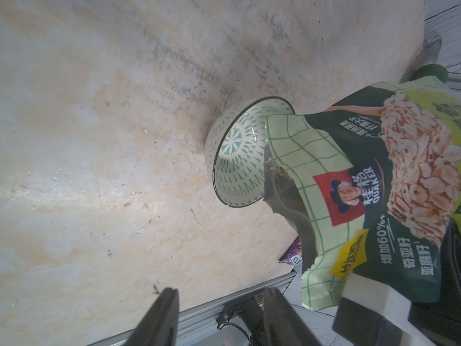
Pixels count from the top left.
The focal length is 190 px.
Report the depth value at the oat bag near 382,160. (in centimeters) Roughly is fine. 14 centimeters
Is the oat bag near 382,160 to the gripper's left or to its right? Right
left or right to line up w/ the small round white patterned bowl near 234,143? Right
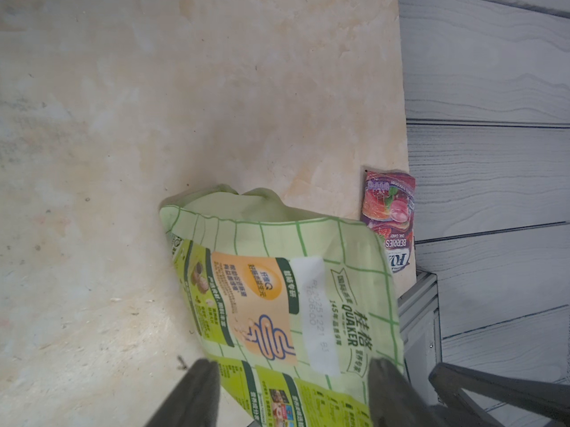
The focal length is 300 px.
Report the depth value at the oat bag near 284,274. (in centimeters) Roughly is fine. 16 centimeters
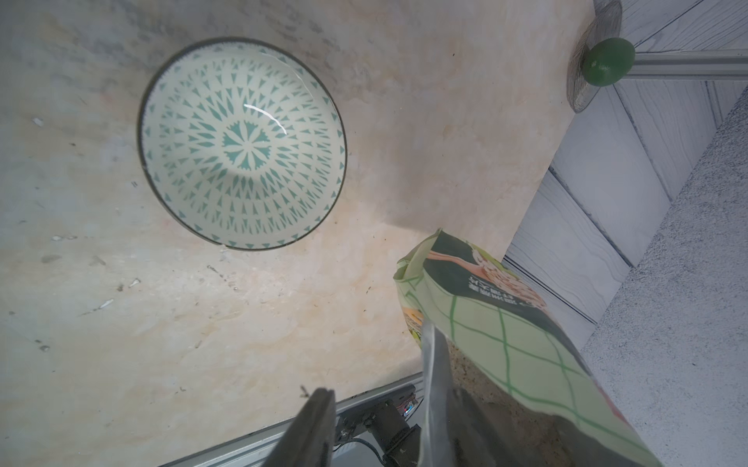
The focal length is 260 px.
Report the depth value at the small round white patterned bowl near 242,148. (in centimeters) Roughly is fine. 19 centimeters
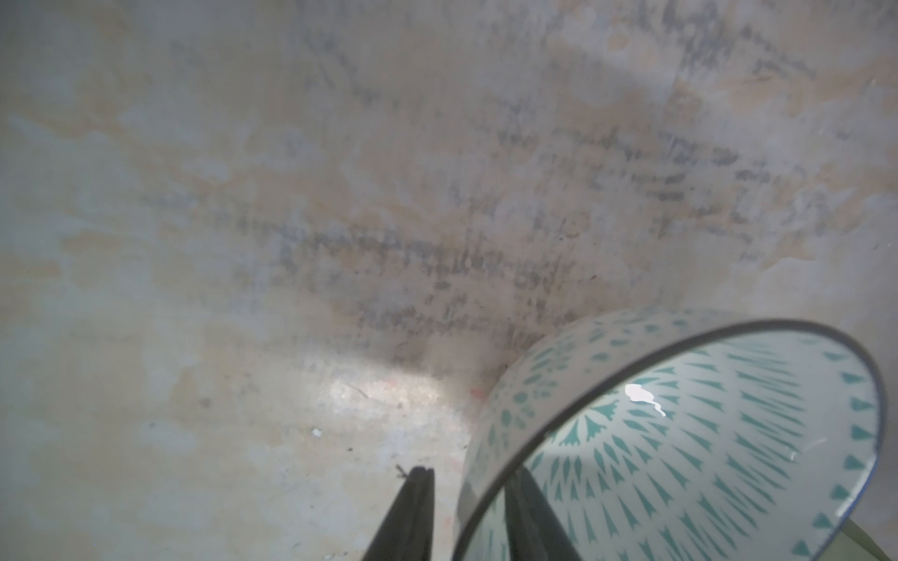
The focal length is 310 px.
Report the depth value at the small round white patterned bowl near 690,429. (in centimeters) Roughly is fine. 12 centimeters
